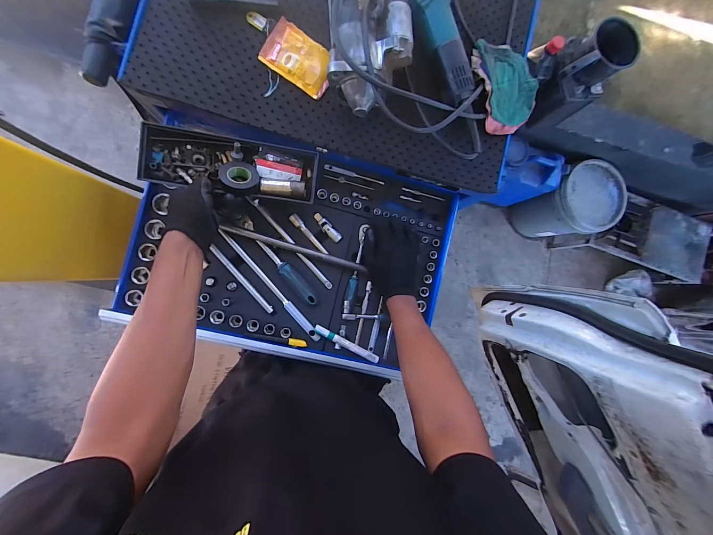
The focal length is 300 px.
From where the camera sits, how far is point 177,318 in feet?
1.287

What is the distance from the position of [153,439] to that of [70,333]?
1.277 metres

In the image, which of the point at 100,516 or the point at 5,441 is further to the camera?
the point at 5,441

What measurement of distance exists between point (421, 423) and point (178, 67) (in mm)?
665

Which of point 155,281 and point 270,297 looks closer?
point 155,281

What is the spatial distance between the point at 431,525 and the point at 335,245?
0.454 m

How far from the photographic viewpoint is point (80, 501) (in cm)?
23.1

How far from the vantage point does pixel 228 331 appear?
22.09 inches

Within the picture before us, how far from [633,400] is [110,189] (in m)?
0.877

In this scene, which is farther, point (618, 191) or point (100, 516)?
point (618, 191)

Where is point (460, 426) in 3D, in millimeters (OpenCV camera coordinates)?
(123, 189, 357)

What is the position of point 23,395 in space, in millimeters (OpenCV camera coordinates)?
(-1295, 496, 1167)

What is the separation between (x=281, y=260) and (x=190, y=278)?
188mm

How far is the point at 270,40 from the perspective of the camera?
19.95 inches

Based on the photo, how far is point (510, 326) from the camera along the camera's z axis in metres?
0.603

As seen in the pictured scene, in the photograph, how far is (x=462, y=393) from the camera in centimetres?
38.8

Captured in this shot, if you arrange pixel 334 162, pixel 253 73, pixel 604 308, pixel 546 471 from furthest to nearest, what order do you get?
pixel 546 471 → pixel 334 162 → pixel 253 73 → pixel 604 308

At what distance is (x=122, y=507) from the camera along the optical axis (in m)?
0.236

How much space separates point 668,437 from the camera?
1.131ft

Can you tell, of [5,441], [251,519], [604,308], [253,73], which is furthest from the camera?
[5,441]

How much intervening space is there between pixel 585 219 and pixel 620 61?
632mm

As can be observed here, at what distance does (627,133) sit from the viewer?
43.89 inches

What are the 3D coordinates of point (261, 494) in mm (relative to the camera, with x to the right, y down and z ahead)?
(-77, 185, 245)
